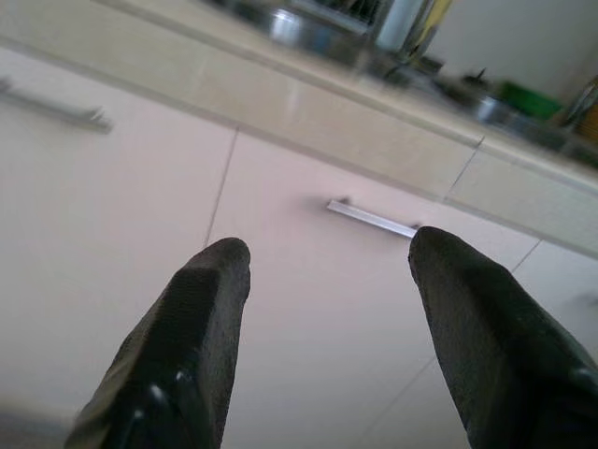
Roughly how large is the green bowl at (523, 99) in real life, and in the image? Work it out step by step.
True size ≈ 12.6 cm
Endpoints: (501, 89), (554, 113)
Size in pixels = √((554 − 501)² + (113 − 89)²) = 58 px
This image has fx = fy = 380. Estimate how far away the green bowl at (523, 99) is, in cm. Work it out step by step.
Distance from the camera = focal length × true size ÷ size in pixels = 380 × 12.6 ÷ 58 = 82.6 cm
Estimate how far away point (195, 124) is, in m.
0.398
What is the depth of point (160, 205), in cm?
46.0
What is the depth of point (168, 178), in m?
0.437
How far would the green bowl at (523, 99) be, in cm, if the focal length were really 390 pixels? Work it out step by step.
Distance from the camera = focal length × true size ÷ size in pixels = 390 × 12.6 ÷ 58 = 84.7 cm
